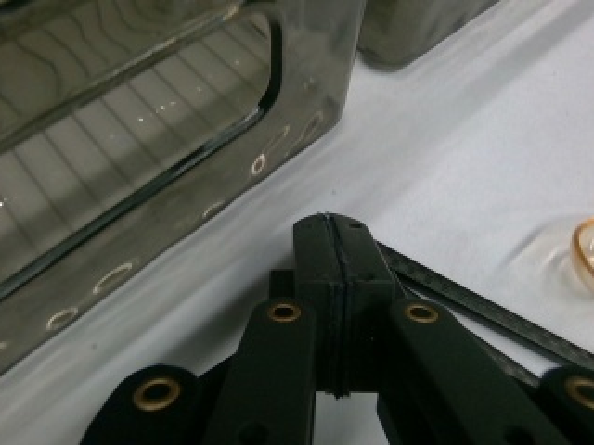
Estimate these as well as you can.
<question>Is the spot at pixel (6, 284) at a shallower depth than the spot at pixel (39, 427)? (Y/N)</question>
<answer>Y</answer>
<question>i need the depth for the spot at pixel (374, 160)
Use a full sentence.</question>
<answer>Along the camera's viewing axis, the spot at pixel (374, 160) is 13.1 cm out.</answer>
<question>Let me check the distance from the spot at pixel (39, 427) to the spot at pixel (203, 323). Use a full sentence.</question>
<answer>The spot at pixel (39, 427) and the spot at pixel (203, 323) are 4.6 cm apart.</answer>
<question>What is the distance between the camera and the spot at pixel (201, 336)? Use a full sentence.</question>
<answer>Seen from the camera, the spot at pixel (201, 336) lies at a depth of 10.7 cm.</answer>
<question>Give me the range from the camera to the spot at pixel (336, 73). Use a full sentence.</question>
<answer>The spot at pixel (336, 73) is at a depth of 10.9 cm.</answer>
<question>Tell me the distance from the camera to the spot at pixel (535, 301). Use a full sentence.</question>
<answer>The z-distance from the camera to the spot at pixel (535, 301) is 11.5 cm.</answer>
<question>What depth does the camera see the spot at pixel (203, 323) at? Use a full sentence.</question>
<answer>The distance between the camera and the spot at pixel (203, 323) comes out to 10.9 cm.</answer>
